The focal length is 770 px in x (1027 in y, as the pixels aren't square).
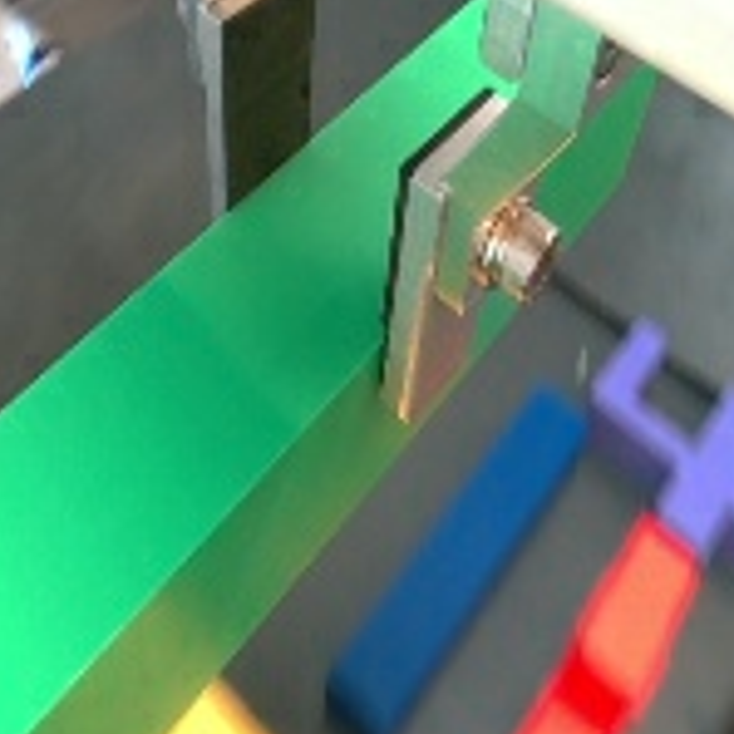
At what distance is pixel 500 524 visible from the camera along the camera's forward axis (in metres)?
0.43

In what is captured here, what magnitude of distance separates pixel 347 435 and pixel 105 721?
6.3 cm

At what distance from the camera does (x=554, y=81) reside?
0.12 meters

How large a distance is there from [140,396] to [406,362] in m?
0.05

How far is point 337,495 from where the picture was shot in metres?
0.17

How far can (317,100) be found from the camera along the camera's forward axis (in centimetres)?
51.8

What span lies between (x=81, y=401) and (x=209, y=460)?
2.6 centimetres

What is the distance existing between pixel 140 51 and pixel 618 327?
0.35 meters

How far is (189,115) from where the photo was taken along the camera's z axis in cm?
45.6

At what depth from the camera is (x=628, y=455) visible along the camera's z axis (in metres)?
0.50

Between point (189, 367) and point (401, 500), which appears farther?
point (401, 500)

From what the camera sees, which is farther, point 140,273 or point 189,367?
point 140,273

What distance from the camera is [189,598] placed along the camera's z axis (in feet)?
0.44

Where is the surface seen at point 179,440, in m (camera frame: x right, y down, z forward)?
(-0.034, 0.010, 0.138)

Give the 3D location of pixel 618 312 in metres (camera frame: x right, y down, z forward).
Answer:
(0.175, -0.028, 0.566)

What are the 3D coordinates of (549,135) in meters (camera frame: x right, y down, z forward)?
(0.029, -0.028, 0.130)

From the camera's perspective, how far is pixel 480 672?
427mm

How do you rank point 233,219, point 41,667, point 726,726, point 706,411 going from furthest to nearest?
1. point 706,411
2. point 726,726
3. point 233,219
4. point 41,667

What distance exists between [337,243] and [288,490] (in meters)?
0.04

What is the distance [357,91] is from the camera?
1.768 ft

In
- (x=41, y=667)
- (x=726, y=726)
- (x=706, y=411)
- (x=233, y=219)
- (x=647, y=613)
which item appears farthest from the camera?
(x=706, y=411)

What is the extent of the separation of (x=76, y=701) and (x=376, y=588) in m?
0.34
